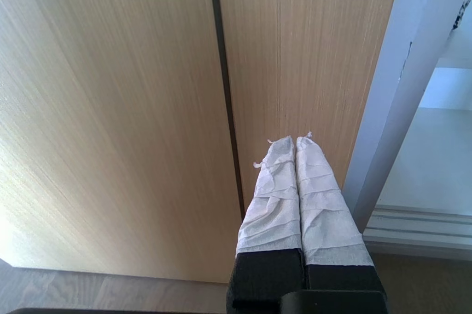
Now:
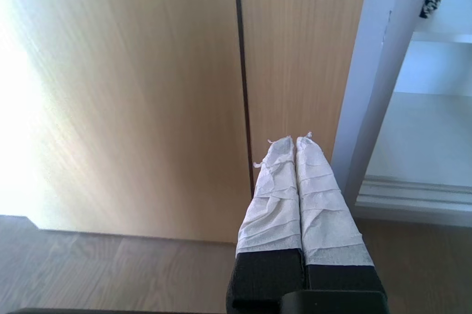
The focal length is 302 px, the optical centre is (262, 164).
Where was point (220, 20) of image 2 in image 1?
[197, 59]
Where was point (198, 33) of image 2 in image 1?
[171, 73]
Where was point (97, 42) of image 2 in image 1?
[47, 83]
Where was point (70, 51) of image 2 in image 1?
[16, 92]
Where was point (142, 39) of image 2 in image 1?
[101, 80]
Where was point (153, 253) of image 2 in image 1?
[138, 295]
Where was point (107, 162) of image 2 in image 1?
[78, 206]
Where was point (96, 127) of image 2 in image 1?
[60, 172]
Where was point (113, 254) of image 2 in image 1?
[94, 295]
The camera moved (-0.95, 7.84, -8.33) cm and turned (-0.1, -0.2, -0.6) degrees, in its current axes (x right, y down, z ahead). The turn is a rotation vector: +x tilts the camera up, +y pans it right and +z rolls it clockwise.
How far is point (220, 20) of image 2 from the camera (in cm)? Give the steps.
Match in image 1: (197, 59)
Lens distortion: small
With the camera's turn undone = (197, 59) rotated by (0.1, 0.2, 0.6) degrees = (199, 58)
Parallax in y = 58 - 20 = 38 px
Pixels from centre = 58 - 164 = -106 px
Depth = (focal length × move down - pixels from centre × move ahead) / parallax = (302 × 7.84 - (-106) × (-8.33)) / 38 = (2367.68 - 882.98) / 38 = 1484.7 / 38 = 39.1 cm
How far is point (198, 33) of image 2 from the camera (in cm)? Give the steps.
Match in image 1: (171, 73)
Lens distortion: small
With the camera's turn undone = (171, 73) rotated by (0.1, 0.2, 0.6) degrees = (173, 72)
Parallax in y = 72 - 33 = 39 px
Pixels from centre = 72 - 164 = -92 px
Depth = (focal length × move down - pixels from centre × move ahead) / parallax = (302 × 7.84 - (-92) × (-8.33)) / 39 = (2367.68 - 766.36) / 39 = 1601.32 / 39 = 41.1 cm
